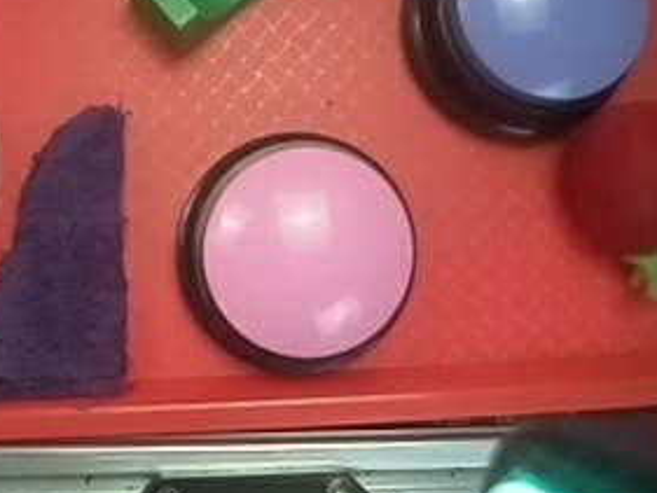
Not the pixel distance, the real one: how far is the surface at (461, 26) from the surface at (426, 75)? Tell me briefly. Looks like 0.029 meters.
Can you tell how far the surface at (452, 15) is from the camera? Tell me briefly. 0.280 meters.
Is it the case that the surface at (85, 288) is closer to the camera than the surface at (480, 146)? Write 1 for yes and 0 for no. 1
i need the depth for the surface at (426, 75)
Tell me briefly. Close to 0.302 meters.
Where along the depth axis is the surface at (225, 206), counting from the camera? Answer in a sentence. The surface at (225, 206) sits about 0.258 meters away.
